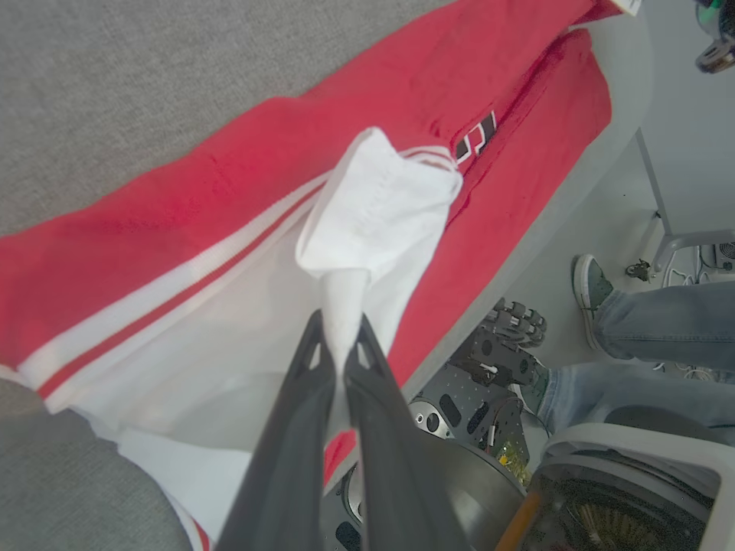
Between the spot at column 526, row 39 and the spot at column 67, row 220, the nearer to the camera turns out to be the spot at column 67, row 220.
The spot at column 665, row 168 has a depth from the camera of 67 centimeters.
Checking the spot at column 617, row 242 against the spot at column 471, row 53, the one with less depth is the spot at column 471, row 53.
